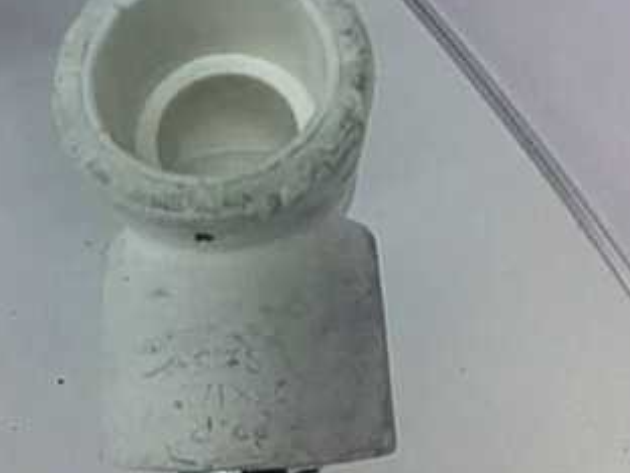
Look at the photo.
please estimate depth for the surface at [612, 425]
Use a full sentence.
The z-distance from the camera to the surface at [612, 425] is 47.1 centimetres.
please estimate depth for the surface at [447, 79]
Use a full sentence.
The z-distance from the camera to the surface at [447, 79] is 60.3 centimetres.
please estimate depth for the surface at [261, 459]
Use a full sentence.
The z-distance from the camera to the surface at [261, 459] is 7.1 centimetres.
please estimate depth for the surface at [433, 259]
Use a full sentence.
The z-distance from the camera to the surface at [433, 259] is 49.2 centimetres.
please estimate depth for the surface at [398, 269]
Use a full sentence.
The z-distance from the camera to the surface at [398, 269] is 47.8 centimetres.
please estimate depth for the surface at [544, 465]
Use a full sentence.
The z-distance from the camera to the surface at [544, 465] is 43.7 centimetres.
